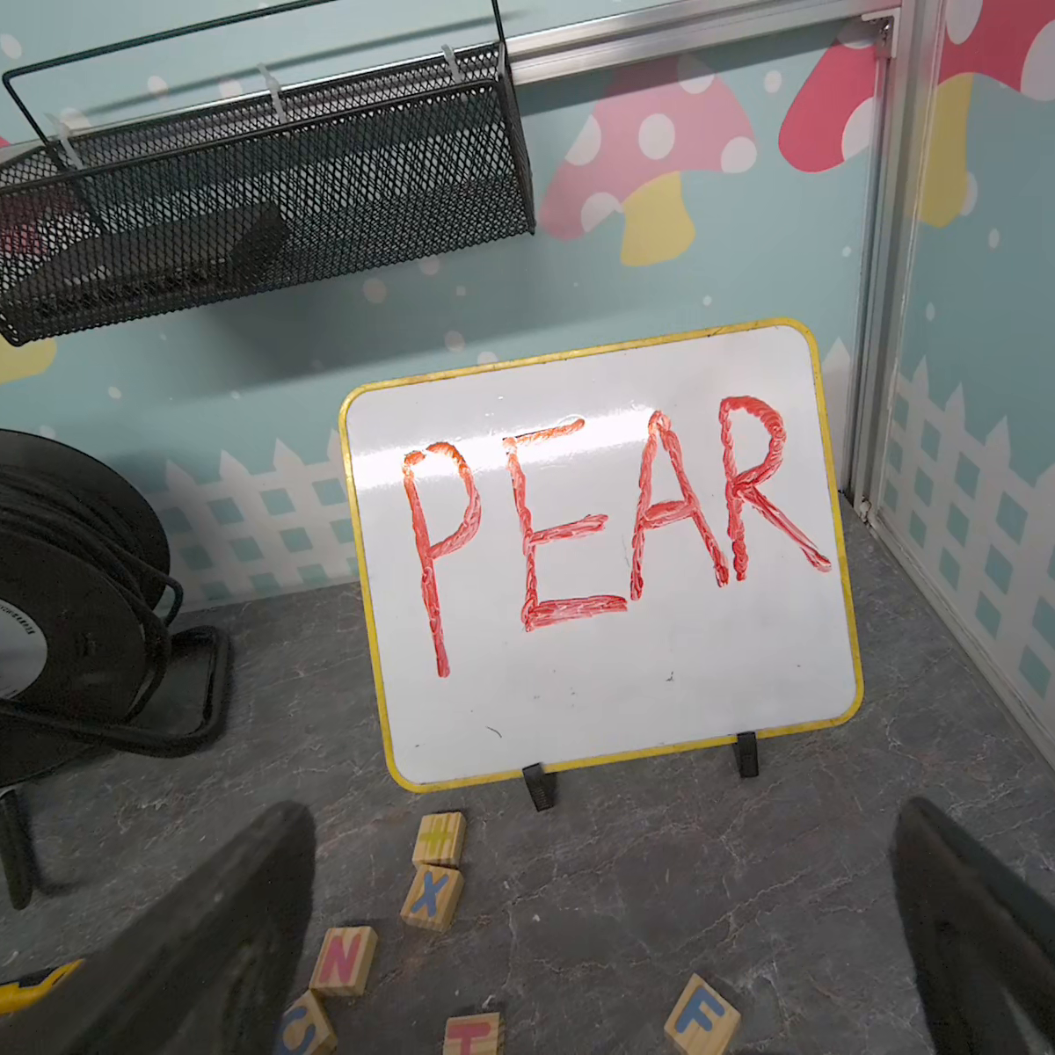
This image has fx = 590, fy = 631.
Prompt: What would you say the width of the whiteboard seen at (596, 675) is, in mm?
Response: 351 mm

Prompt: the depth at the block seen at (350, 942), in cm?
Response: 37.1 cm

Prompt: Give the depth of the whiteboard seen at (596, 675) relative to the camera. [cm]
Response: 43.5 cm

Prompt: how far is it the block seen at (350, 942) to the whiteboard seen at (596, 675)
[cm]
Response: 21.8 cm

